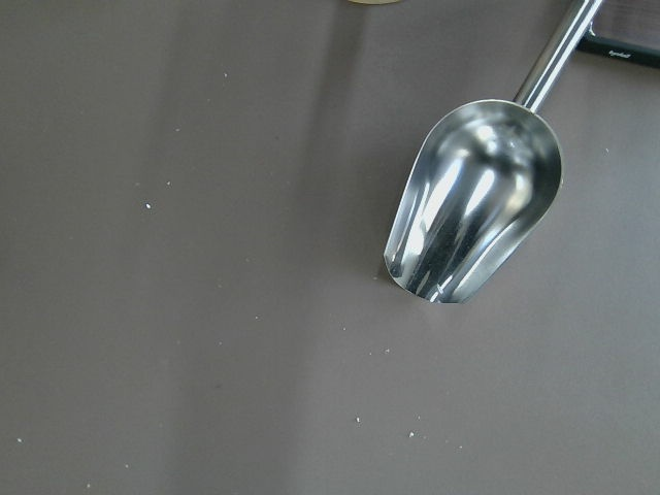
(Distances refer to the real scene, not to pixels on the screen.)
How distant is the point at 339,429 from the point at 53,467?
0.217 m

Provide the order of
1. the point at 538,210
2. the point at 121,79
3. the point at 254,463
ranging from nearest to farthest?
1. the point at 538,210
2. the point at 254,463
3. the point at 121,79

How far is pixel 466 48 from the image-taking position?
1.238 ft

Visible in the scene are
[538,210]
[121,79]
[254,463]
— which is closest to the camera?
[538,210]

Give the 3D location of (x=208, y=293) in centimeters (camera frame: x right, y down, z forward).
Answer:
(-9.4, 3.6, 36.4)

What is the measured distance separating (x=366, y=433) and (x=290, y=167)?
0.210 meters

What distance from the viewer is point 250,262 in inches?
14.41

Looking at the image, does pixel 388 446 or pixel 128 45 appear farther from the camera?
pixel 128 45

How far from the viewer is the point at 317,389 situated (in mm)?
359

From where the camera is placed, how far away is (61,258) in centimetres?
36.7

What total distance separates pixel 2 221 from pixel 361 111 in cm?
29.3

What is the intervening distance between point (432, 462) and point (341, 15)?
1.155ft

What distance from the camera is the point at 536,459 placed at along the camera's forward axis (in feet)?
1.161

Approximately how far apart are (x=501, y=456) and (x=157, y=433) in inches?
10.14

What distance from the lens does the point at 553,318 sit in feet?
1.185

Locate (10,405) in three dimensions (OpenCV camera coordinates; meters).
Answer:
(-0.242, 0.121, 0.359)

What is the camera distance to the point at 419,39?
1.241ft

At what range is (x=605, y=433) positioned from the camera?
35.5 cm

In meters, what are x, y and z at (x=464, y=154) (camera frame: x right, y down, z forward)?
(0.095, -0.066, 0.341)

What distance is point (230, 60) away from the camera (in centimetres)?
37.8

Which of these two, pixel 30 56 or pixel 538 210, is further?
pixel 30 56

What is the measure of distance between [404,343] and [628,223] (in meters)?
0.196
